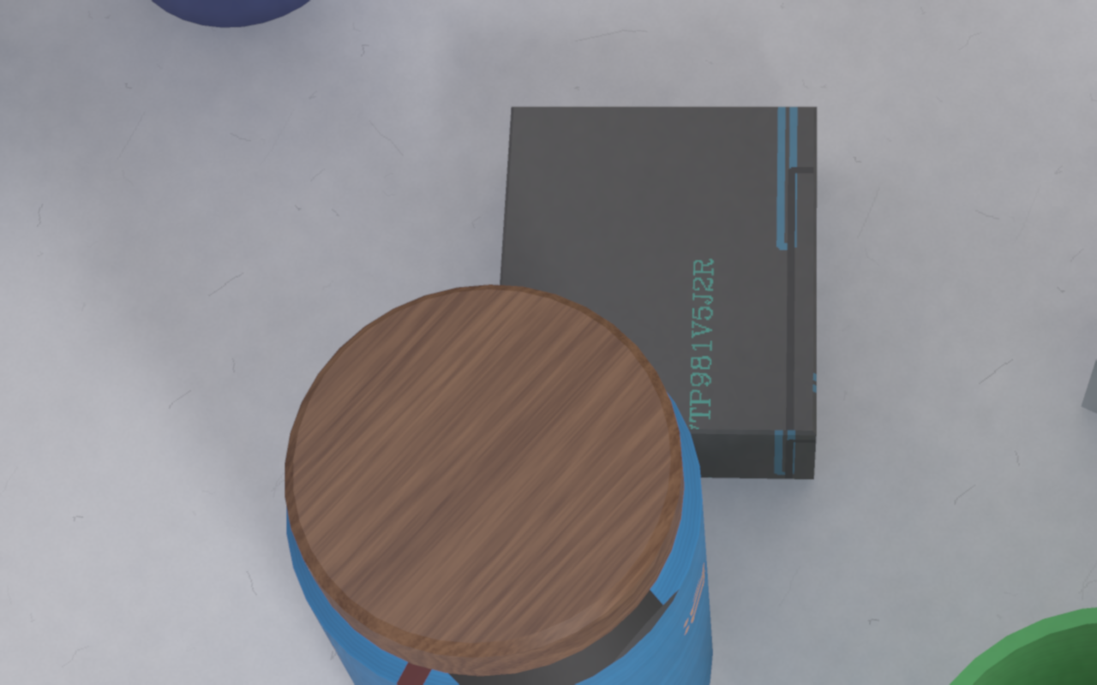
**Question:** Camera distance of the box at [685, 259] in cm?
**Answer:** 52.6

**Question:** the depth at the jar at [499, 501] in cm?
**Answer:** 40.6

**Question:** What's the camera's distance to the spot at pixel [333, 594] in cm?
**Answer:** 40.3

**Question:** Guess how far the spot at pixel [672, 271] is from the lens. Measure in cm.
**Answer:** 52.5

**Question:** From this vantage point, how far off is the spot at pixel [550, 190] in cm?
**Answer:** 53.7

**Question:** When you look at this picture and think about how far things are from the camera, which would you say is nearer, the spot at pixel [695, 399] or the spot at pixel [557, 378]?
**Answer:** spot at pixel [557, 378]

